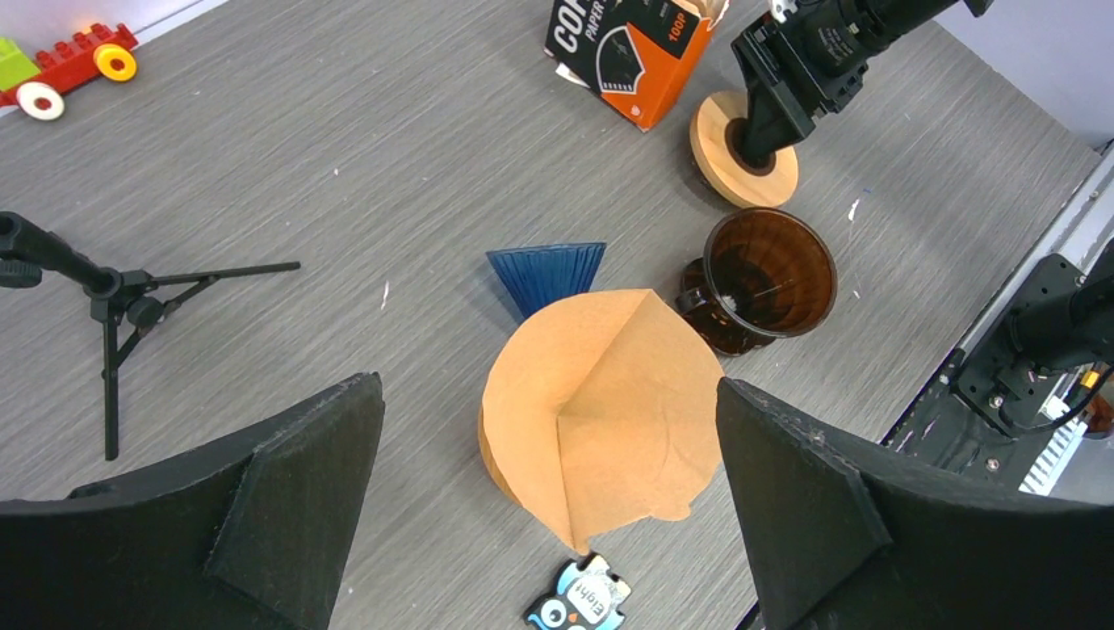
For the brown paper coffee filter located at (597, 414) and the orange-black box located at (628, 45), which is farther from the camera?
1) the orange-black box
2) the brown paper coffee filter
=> 1)
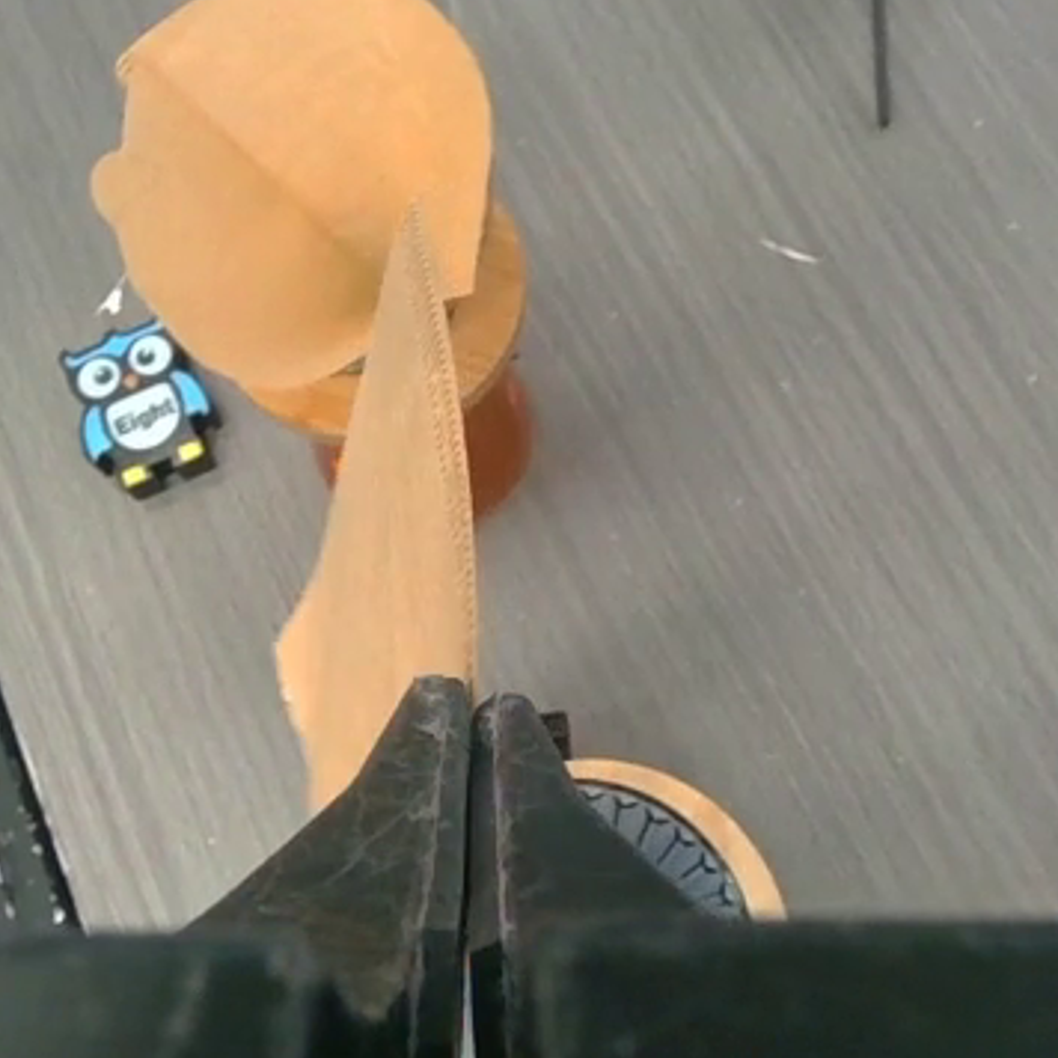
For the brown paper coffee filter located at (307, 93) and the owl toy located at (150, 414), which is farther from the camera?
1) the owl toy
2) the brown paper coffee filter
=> 1)
